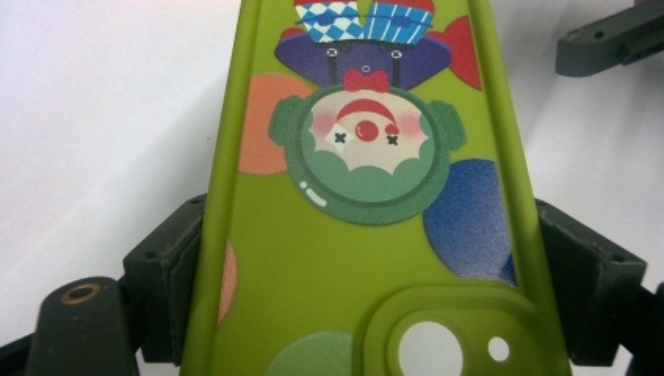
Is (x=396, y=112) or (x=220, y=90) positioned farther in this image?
(x=220, y=90)

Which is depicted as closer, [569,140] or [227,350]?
[227,350]

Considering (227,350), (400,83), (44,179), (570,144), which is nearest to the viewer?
(227,350)

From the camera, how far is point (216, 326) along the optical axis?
6.2 centimetres

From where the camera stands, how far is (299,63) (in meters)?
0.09

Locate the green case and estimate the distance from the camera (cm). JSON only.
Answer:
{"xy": [360, 195], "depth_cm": 7.3}

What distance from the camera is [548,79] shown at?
0.21 metres

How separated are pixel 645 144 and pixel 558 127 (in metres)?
0.05

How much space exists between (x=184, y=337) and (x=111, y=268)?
11.6 centimetres

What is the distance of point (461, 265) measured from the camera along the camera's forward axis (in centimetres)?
6.8

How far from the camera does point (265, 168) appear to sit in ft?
0.24

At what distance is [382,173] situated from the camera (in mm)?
74

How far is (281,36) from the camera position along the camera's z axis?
0.09 m

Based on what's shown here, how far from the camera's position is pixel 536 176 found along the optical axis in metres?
0.19

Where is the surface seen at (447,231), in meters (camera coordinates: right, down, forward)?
(0.024, 0.009, 0.070)

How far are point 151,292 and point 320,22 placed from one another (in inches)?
2.97

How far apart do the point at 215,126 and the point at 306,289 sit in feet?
0.46

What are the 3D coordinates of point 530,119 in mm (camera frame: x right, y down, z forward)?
(118, -41, 202)
